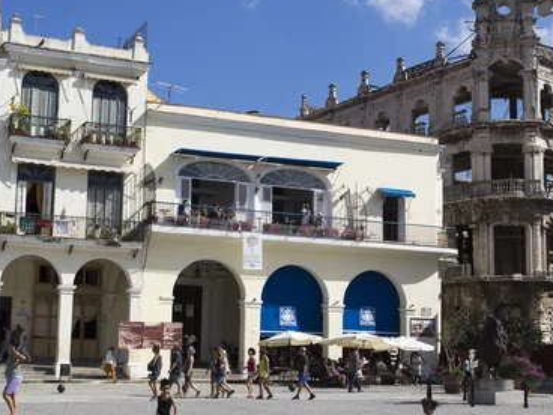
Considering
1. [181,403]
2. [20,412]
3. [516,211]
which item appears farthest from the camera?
[516,211]

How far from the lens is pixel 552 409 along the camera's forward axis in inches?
975

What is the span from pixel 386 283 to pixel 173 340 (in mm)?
11178

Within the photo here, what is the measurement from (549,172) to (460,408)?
31292mm

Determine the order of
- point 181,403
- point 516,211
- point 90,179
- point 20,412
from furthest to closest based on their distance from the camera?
1. point 516,211
2. point 90,179
3. point 181,403
4. point 20,412

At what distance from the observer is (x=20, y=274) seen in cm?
3594

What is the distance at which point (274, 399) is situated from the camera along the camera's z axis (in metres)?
26.6

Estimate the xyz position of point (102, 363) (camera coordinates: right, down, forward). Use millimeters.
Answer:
(-6456, 5790, 33726)

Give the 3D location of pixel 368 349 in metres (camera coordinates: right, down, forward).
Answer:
(3.73, 5.75, 37.30)

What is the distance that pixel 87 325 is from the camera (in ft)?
123

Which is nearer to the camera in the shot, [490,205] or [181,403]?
[181,403]

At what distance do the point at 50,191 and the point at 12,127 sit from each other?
8.86 feet

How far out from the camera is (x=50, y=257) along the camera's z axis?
107 ft

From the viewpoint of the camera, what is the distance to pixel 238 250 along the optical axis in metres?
35.9

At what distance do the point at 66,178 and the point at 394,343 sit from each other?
13405mm

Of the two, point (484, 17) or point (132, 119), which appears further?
point (484, 17)

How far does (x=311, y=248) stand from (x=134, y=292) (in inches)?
302

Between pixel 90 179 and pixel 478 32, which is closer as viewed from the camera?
pixel 90 179

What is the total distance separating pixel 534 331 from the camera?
3787 centimetres

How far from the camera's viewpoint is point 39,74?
33092 mm

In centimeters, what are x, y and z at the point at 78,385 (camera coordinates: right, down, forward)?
(-656, 592, 3006)

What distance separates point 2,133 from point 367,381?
1636cm

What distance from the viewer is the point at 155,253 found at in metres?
34.4
